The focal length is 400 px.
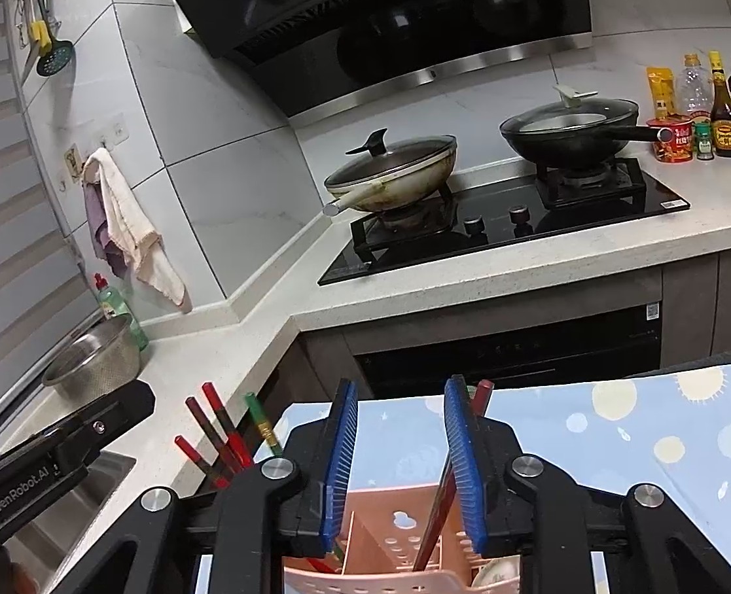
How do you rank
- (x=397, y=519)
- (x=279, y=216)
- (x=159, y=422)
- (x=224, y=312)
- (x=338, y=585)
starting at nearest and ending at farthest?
1. (x=338, y=585)
2. (x=397, y=519)
3. (x=159, y=422)
4. (x=224, y=312)
5. (x=279, y=216)

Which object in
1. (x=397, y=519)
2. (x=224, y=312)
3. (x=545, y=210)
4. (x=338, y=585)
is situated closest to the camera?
(x=338, y=585)

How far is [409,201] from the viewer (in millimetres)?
853

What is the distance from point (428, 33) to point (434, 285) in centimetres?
65.4

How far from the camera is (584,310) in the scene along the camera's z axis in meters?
0.611

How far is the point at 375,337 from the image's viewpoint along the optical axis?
750 millimetres

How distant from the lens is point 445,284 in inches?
25.56

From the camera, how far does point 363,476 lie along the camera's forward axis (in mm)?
427

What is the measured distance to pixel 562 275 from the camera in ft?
1.905

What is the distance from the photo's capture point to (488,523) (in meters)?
0.065

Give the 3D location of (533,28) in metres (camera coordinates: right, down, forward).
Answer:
(0.400, -0.665, 0.776)

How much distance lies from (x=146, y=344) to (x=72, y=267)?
31.2 cm

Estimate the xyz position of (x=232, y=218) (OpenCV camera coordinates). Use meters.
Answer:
(-0.301, -0.174, 0.871)

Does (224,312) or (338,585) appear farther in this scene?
(224,312)

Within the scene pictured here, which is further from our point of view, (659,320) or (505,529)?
(659,320)

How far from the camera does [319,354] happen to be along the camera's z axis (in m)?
0.810

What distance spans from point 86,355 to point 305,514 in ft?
3.170

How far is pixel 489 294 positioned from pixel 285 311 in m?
0.388

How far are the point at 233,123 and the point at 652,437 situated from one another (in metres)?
1.034

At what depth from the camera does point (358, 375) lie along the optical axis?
0.819m

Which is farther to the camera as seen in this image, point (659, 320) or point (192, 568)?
point (659, 320)

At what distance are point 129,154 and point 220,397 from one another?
531 mm

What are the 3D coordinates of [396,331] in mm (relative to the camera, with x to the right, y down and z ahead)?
(56, 62, 731)
